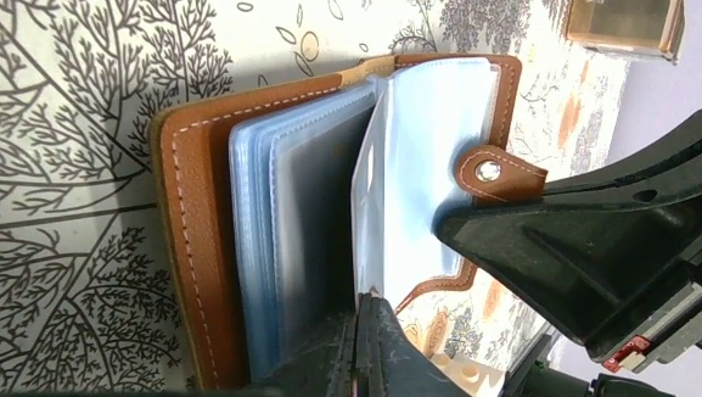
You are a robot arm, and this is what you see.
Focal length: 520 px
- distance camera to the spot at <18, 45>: 8.0cm.
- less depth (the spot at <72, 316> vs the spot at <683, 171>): The spot at <72, 316>.
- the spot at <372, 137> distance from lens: 14.7cm.
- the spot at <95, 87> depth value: 9.1cm.
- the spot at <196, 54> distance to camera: 10.8cm.
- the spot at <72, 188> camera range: 9.1cm.
